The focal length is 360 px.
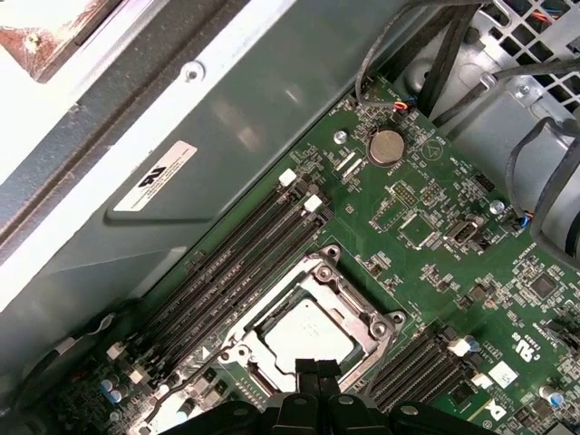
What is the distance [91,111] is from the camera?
7.3cm

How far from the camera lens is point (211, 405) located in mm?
219

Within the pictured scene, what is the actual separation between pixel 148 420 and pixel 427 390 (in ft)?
0.579

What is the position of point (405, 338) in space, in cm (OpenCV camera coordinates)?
(7.0, 7.0, 21.5)

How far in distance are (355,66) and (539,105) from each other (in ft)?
0.400

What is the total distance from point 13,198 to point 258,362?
0.568ft

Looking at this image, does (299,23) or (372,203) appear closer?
(299,23)

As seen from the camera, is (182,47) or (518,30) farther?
(518,30)

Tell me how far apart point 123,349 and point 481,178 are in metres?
0.235

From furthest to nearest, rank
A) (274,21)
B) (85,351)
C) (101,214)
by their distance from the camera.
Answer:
(85,351) → (101,214) → (274,21)

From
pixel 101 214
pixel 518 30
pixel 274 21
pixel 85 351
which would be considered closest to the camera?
pixel 274 21

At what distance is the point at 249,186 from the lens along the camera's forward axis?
0.219 meters

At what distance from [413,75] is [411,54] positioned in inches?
0.53

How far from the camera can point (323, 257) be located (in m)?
0.215

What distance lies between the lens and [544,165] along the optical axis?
0.719ft

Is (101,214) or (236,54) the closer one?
(236,54)

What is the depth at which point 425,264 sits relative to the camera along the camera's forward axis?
0.214m

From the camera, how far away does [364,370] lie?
21.6 cm

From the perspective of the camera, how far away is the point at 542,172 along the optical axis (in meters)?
0.219

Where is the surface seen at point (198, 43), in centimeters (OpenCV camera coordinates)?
(-1.9, -3.7, 7.2)

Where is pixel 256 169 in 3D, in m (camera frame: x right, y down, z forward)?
(-0.020, -0.030, 0.209)

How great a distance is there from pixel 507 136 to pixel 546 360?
136 mm

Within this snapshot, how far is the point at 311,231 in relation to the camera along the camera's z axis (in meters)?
0.214
